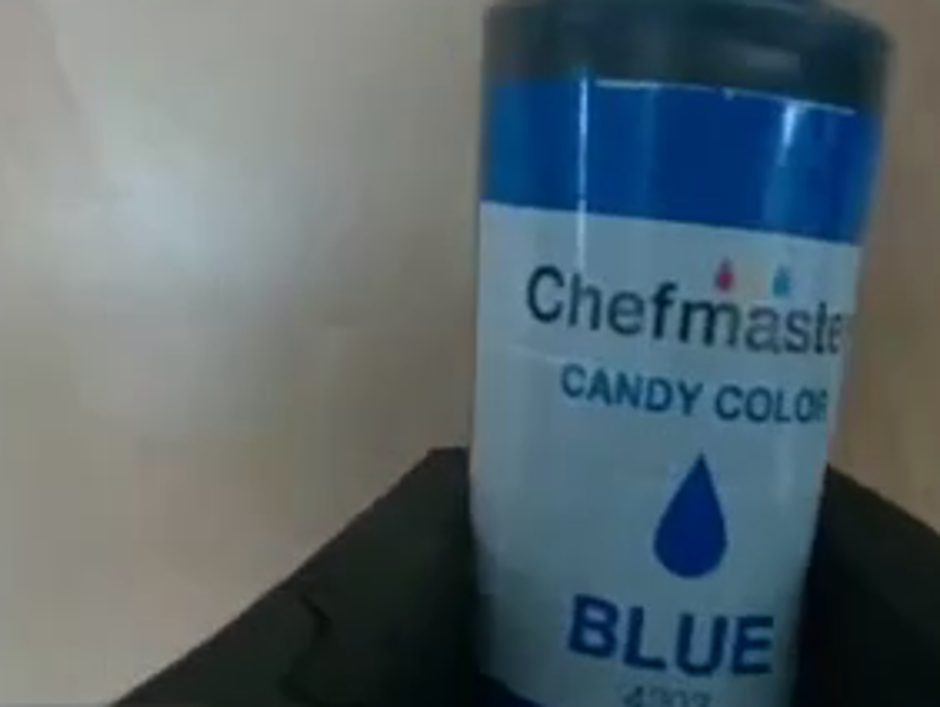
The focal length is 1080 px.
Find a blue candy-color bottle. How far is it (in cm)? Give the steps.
Location: (681, 75)
Endpoints: (480, 280), (850, 295)
Apparent size = √((850 − 480)² + (295 − 280)²) = 370 px
True size ≈ 2.7 cm
Distance from the camera = focal length × true size / apparent size = 1080 × 2.7 / 370 = 7.9 cm
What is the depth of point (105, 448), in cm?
11.4
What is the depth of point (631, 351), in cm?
7.5
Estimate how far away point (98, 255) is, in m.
0.112
